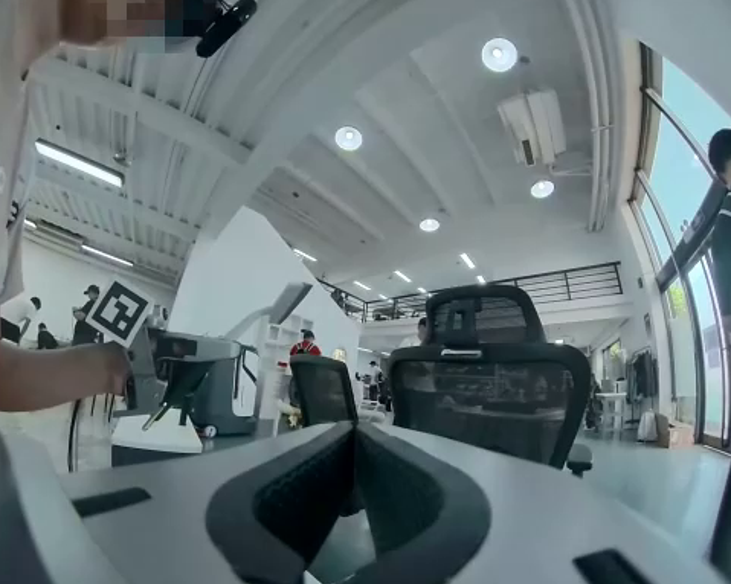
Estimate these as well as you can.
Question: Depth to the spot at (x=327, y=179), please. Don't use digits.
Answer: nineteen feet

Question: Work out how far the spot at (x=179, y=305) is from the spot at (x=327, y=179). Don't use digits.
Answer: sixteen feet

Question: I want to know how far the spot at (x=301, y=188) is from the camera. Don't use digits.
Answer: twenty feet

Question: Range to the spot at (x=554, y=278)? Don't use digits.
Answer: fifteen feet

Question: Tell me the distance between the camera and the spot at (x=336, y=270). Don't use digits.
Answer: twenty-six feet

